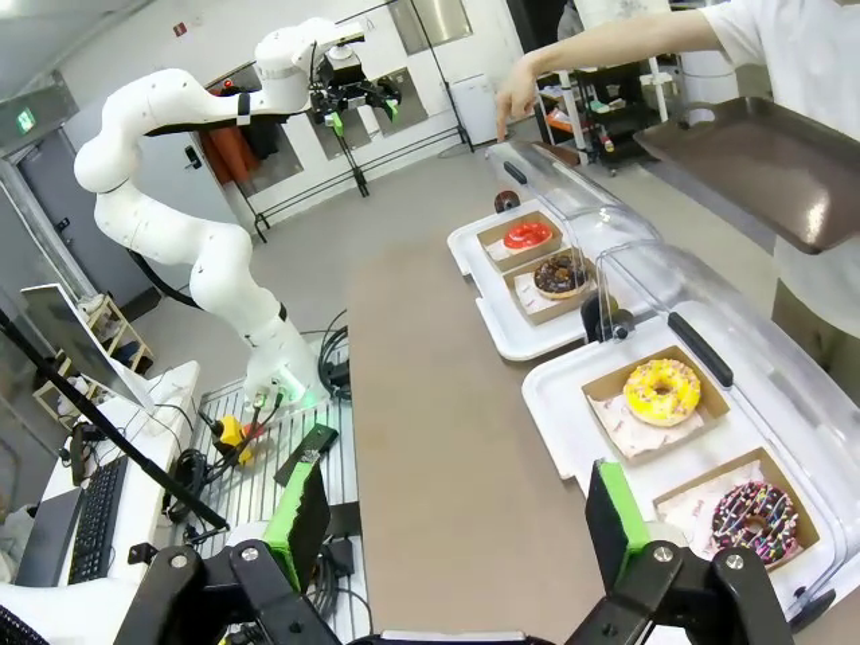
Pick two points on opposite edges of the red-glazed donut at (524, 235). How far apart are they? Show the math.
True size ≈ 9.2 cm
Opposite edges: (505, 239), (551, 231)
Size in the image = sqrt((551 - 505)^2 + (239 - 231)^2) = 47 px
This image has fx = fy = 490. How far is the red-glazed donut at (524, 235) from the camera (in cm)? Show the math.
Distance = focal length * true size / size in the image = 490 * 9.2 / 47 = 95.9 cm
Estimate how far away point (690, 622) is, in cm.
8.4
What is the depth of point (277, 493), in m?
0.88
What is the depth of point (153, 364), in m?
3.17
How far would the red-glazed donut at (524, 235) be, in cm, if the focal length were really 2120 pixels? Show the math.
Distance = focal length * true size / size in the image = 2120 * 9.2 / 47 = 415.0 cm
